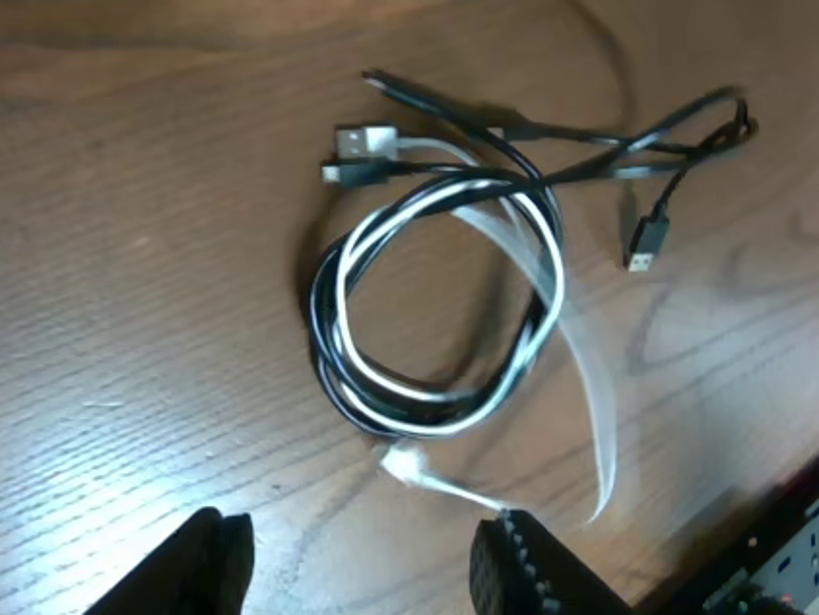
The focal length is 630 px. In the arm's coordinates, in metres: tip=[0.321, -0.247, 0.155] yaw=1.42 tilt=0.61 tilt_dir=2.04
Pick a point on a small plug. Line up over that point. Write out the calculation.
Small plug: pixel (653, 226)
Going straight down, the gripper lands at: (148, 367)
Gap right in the picture ≈ 0.251 m
Gap up in the picture ≈ 0.057 m
Picture right, in the arm's axes = (cos(yaw), sin(yaw)) = (cos(1.42), sin(1.42)) = (0.150, 0.989)
Picture up, in the arm's axes = (-sin(yaw), cos(yaw)) = (-0.989, 0.150)
Move = gap right × picture right + gap up × picture up = 0.251 × (0.150, 0.989) + 0.057 × (-0.989, 0.150) = (-0.019, 0.257) m
Target = tip + move = (0.321, -0.247) + (-0.019, 0.257) = (0.302, 0.010) m
Distance to move = √((-0.019)² + 0.257²) = 0.258 m
Already lined up (within 0.02 m)? 0.258 ≥ 0.02, so no
